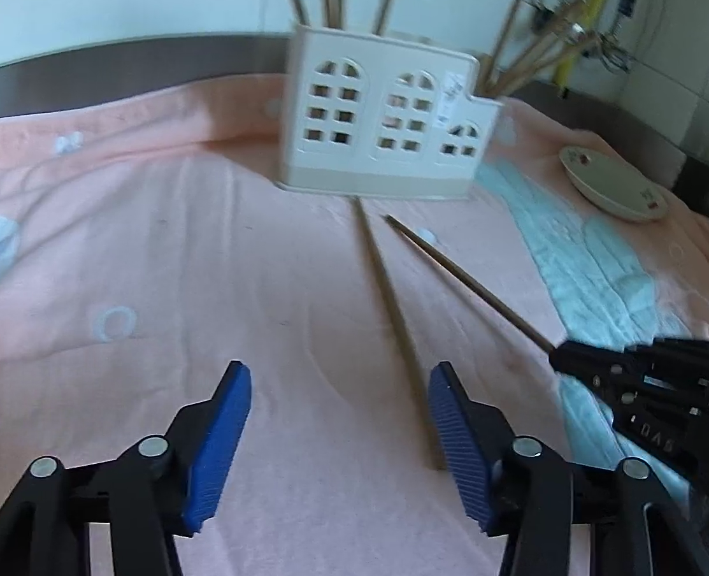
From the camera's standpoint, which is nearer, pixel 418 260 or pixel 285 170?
pixel 418 260

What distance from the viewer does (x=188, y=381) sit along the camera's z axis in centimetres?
18.4

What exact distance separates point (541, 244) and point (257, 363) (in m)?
0.286

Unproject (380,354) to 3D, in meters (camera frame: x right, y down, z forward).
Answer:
(0.015, 0.038, 0.222)

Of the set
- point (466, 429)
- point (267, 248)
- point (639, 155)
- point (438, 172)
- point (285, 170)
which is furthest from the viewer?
point (639, 155)

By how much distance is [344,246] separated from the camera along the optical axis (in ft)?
0.943

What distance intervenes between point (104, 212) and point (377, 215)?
0.744 feet

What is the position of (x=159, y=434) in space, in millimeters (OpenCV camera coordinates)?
(-91, 70, 160)

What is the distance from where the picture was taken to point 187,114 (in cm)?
33.2

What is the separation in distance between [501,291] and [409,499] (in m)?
0.176

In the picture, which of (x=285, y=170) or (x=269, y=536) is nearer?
(x=269, y=536)

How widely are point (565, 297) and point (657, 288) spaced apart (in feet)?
0.526

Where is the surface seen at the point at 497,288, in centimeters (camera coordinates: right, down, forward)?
(10.9, 0.1, 28.5)

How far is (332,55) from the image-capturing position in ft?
0.832

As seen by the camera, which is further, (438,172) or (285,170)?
(438,172)

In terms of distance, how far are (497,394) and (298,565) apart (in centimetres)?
14.4

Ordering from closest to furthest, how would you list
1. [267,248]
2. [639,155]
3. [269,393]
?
[269,393], [267,248], [639,155]

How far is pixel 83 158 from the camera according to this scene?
29.9 centimetres

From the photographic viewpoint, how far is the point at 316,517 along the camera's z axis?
149 mm

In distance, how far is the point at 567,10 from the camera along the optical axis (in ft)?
0.675

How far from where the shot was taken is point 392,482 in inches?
6.60

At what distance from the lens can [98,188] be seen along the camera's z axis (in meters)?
0.279

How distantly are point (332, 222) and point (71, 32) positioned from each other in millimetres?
348
